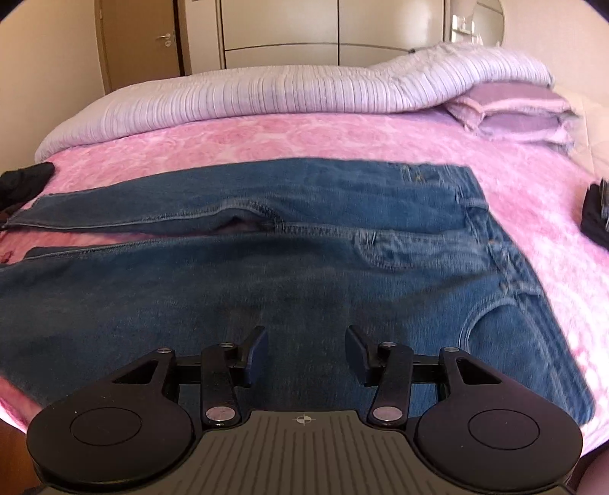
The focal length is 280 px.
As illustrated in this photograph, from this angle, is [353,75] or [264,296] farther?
[353,75]

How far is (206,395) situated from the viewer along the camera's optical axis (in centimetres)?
6.4

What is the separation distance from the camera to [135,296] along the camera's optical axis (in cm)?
21.1

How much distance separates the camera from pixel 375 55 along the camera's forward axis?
168.0cm

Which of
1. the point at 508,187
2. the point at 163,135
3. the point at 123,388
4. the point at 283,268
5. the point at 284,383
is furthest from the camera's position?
the point at 163,135

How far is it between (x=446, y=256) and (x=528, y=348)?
0.112 metres

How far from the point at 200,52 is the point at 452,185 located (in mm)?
2312

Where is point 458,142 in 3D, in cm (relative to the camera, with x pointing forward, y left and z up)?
(59.6, -37.3, 30.1)

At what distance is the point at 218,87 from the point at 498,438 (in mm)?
885

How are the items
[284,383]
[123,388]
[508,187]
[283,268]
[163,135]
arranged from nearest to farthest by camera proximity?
[123,388] → [284,383] → [283,268] → [508,187] → [163,135]

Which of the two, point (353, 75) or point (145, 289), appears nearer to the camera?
point (145, 289)

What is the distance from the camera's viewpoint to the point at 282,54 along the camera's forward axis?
5.667ft

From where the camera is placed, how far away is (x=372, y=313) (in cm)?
19.5

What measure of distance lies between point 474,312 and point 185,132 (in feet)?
2.426

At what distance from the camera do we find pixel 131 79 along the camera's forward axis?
5.407 ft

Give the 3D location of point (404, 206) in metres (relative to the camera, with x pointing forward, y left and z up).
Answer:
(0.281, -0.099, 0.060)

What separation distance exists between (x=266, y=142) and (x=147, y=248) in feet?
1.275

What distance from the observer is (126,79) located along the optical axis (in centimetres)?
163.4

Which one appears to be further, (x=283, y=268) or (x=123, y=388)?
(x=283, y=268)

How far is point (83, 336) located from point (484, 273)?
35.2 cm

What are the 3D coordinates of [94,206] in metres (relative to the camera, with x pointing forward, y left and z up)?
(0.343, 0.331, 0.088)

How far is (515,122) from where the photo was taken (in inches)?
25.01

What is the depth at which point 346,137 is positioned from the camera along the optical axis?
1.849ft
